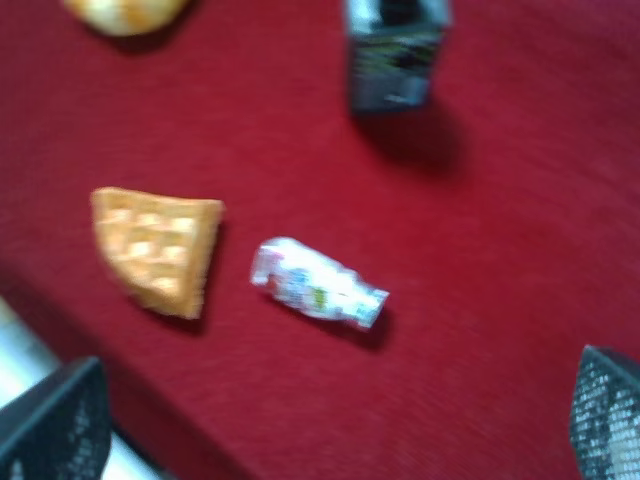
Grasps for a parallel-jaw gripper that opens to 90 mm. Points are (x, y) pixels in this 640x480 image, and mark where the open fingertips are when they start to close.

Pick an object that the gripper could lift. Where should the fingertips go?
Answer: [[98, 246], [218, 263]]

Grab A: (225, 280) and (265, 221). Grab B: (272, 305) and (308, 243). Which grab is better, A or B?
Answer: B

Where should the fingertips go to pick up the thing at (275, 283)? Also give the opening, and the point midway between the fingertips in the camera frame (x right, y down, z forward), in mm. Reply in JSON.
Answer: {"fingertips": [[298, 328], [340, 251]], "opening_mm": 62, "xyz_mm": [-2, 34, 421]}

